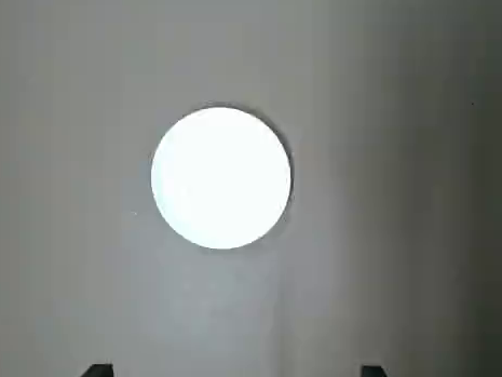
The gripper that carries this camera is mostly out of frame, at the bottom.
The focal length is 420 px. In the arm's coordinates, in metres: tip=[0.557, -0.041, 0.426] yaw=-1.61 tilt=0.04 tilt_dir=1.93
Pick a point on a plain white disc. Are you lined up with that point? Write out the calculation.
Plain white disc: pixel (221, 179)
Going straight down, the gripper lands at: (273, 228)
Error right in the image ≈ -0.070 m
Error up in the image ≈ 0.066 m
Image right, in the arm's axes = (cos(yaw), sin(yaw)) = (cos(-1.61), sin(-1.61)) = (-0.039, -0.999)
Image up, in the arm's axes = (-sin(yaw), cos(yaw)) = (0.999, -0.039)
Move = error right × image right + error up × image up = -0.070 × (-0.039, -0.999) + 0.066 × (0.999, -0.039) = (0.069, 0.067) m
Goal = tip + move = (0.557, -0.041) + (0.069, 0.067) = (0.626, 0.026) m
Distance to move = √(0.069² + 0.067²) = 0.096 m
Lined up (within 0.02 m)? 0.096 ≥ 0.02, so no
